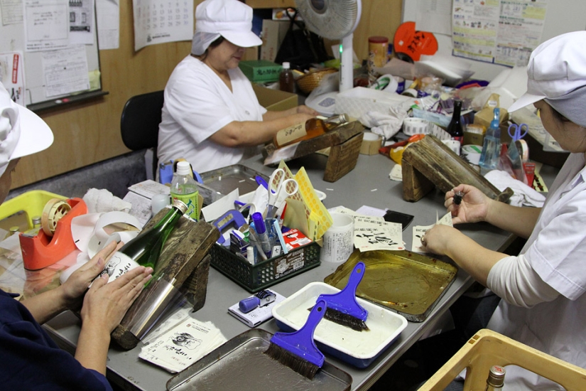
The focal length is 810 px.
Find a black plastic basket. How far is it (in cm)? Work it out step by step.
Position in the image: (265, 268)
Opposite edges: (215, 268), (319, 262)
Size in the image = sqrt((319 - 215)^2 + (268 - 262)^2) = 104 px
True size: about 23.1 cm
Distance = focal length * true size / size in the image = 810 * 23.1 / 104 = 179.9 cm
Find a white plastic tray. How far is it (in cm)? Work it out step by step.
Position in the image: (339, 333)
Opposite edges: (274, 306), (392, 342)
Size in the image = sqrt((392 - 274)^2 + (342 - 306)^2) = 123 px
True size: about 24.9 cm
Distance = focal length * true size / size in the image = 810 * 24.9 / 123 = 164.0 cm
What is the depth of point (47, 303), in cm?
163.9
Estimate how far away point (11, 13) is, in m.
2.620
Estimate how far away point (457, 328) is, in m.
2.244
